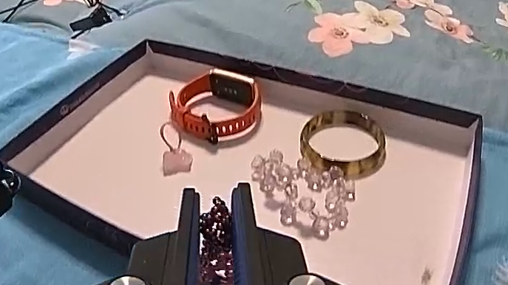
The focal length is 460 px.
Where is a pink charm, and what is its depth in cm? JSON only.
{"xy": [178, 160], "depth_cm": 31.3}
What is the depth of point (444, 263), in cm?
22.3
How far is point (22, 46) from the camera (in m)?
0.502
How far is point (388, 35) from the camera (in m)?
0.558
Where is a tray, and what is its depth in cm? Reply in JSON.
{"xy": [88, 160], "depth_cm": 32.9}
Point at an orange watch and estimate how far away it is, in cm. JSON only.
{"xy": [219, 83], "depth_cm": 36.9}
